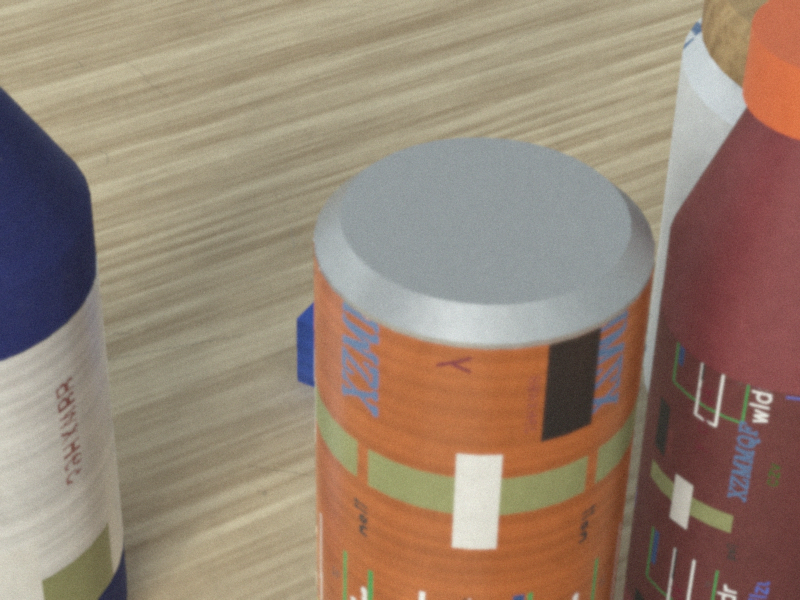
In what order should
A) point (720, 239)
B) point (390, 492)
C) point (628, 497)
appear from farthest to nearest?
point (628, 497)
point (720, 239)
point (390, 492)

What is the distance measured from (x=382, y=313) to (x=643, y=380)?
204 mm

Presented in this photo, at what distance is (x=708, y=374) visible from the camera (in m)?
0.346

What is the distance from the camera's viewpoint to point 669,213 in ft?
1.423

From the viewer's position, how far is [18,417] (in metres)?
0.352

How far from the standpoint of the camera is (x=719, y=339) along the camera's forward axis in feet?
1.116

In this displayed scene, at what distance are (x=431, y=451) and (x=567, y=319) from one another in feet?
0.100

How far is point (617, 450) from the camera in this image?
0.309 m

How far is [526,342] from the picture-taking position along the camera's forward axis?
0.921 ft

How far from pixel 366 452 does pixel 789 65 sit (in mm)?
93

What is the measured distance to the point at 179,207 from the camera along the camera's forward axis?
1.748 ft

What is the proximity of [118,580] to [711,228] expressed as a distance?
15.0cm

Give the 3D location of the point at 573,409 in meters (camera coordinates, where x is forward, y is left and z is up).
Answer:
(0.292, -0.026, -0.017)

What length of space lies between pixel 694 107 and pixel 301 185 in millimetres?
161

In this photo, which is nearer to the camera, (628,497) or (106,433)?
(106,433)

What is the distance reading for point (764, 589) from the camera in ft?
1.210

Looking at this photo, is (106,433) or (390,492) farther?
(106,433)

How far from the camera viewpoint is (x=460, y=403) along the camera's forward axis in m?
0.287

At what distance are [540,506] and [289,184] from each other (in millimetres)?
255

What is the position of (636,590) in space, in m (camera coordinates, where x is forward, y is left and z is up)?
(0.394, -0.048, -0.059)

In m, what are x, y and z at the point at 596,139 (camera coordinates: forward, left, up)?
(0.564, -0.057, 0.047)

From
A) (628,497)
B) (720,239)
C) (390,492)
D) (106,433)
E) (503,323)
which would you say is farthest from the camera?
(628,497)

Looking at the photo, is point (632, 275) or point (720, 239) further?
point (720, 239)
